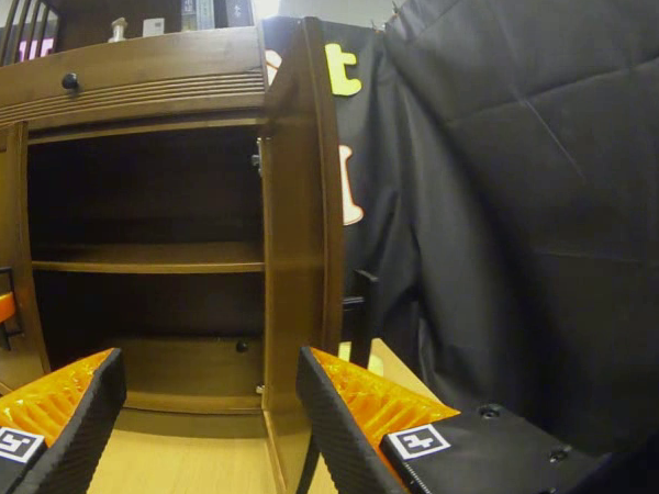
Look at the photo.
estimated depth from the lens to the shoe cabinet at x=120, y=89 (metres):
0.377
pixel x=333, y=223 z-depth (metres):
0.184
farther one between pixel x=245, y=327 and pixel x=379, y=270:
pixel x=379, y=270
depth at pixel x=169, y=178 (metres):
0.754
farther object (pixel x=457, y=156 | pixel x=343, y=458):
pixel x=457, y=156
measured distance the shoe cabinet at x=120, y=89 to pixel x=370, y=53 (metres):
1.201
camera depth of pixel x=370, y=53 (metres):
1.266
